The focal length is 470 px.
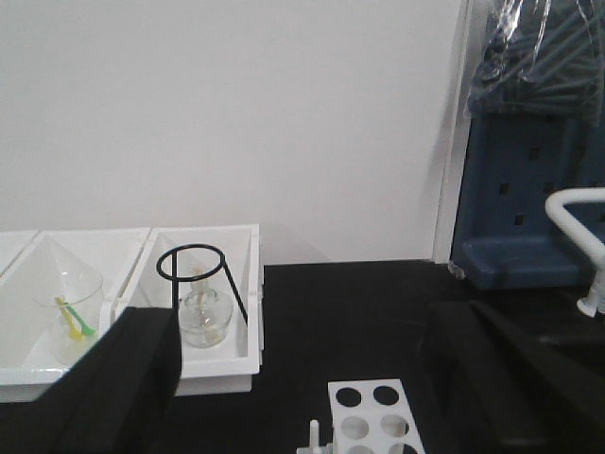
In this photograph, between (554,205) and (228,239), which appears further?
(228,239)

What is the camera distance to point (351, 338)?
0.638 meters

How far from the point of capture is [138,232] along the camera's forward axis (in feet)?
2.248

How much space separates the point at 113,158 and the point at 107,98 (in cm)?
8.8

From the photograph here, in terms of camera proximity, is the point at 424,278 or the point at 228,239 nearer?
the point at 228,239

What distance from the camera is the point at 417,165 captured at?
732 millimetres

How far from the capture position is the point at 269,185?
0.731m

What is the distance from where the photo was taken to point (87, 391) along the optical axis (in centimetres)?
8.1

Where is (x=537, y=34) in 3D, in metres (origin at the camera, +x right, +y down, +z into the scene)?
(0.283, -0.221, 0.575)

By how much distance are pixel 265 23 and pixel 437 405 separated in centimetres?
52.2

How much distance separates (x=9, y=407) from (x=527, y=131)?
0.756 meters

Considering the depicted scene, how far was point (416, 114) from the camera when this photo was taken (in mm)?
696

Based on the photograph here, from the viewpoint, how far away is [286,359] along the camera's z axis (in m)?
0.603

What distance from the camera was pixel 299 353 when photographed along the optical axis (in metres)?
0.612

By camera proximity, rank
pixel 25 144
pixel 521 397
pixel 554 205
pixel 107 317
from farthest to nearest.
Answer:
pixel 25 144, pixel 554 205, pixel 107 317, pixel 521 397

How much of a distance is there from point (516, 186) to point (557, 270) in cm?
13.7

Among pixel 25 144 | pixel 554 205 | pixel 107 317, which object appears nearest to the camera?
pixel 107 317

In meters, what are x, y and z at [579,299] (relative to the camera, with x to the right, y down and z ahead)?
(0.409, 0.126, 0.704)

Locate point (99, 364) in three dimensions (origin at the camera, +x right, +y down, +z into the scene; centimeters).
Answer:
(-3.8, 2.8, 8.8)

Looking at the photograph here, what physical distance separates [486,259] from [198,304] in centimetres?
43.1

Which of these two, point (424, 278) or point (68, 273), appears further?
point (424, 278)

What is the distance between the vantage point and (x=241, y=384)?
54.7cm

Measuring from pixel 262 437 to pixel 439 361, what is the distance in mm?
459
